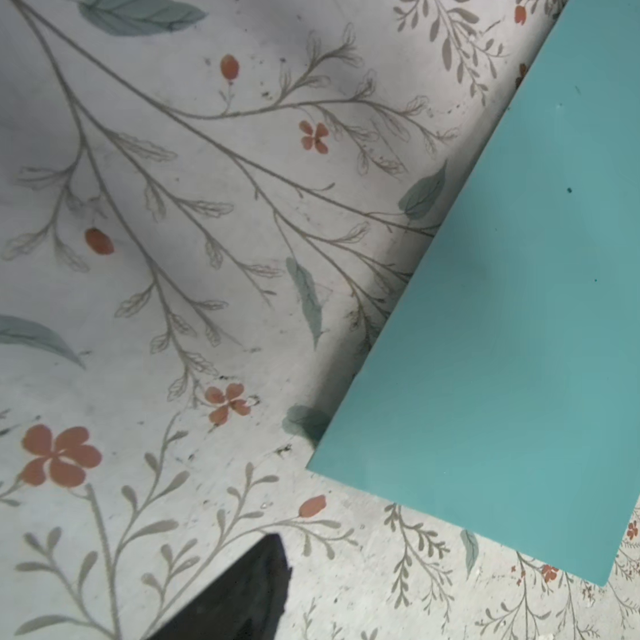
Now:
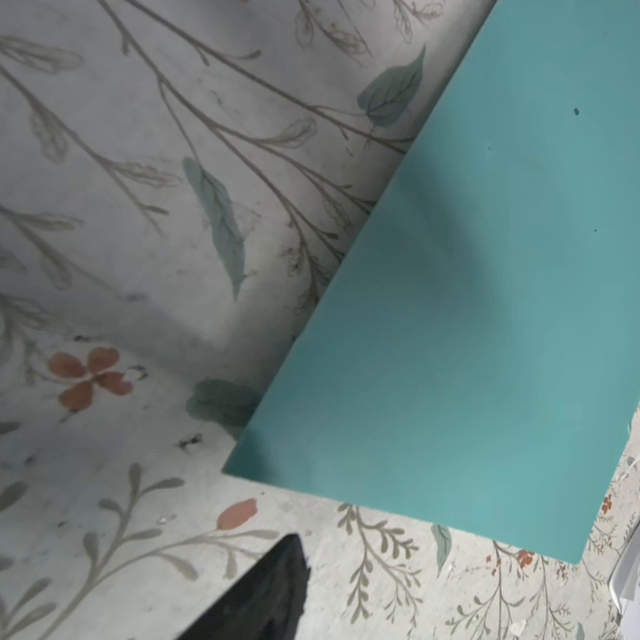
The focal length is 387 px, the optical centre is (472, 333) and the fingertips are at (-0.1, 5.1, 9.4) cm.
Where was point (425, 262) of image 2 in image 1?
[456, 309]
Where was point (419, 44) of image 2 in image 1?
[442, 158]
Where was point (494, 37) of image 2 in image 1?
[500, 146]
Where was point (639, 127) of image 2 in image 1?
[633, 192]
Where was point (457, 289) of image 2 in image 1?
[484, 330]
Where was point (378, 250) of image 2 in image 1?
[419, 303]
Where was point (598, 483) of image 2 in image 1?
[622, 507]
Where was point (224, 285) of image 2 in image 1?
[308, 339]
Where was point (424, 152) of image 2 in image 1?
[449, 232]
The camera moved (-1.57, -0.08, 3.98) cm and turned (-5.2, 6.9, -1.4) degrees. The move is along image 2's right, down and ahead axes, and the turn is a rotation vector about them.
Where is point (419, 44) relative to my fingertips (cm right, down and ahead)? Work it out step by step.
Same point in image 1: (442, 158)
Lens distortion: small
Without the rotation = (442, 158) rotated by (5.2, -6.9, 1.4) degrees = (397, 109)
Shift in y = 109 - 44 = 65 px
Pixels from centre = 109 - 333 = -224 px
Depth = (focal length · move down - pixels from centre · move ahead) / shift = (387 · (-0.08) - (-224) · 3.98) / 65 = (-30.96 - (-891.52)) / 65 = 860.56 / 65 = 13.2 cm
Right of the camera ≈ -1.8 cm
Down from the camera ≈ -9.2 cm
Offset = (right, down, depth) - fingertips = (-1.8, -9.2, 13.2) - (-0.1, 5.1, 9.4) = (-1.7, -14.3, 3.8) cm
Between the fingers? no
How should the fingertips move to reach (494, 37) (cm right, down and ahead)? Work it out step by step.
Same point in image 1: (500, 146)
Lens distortion: small
Without the rotation = (500, 146) rotated by (5.2, -6.9, 1.4) degrees = (459, 101)
Shift in y = 101 - 37 = 64 px
Pixels from centre = 101 - 333 = -232 px
Depth = (focal length · move down - pixels from centre · move ahead) / shift = (387 · (-0.08) - (-232) · 3.98) / 64 = (-30.96 - (-923.36)) / 64 = 892.4 / 64 = 13.9 cm
Right of the camera ≈ 0.8 cm
Down from the camera ≈ -10.0 cm
Offset = (right, down, depth) - fingertips = (0.8, -10.0, 13.9) - (-0.1, 5.1, 9.4) = (0.9, -15.1, 4.5) cm
Between the fingers? no
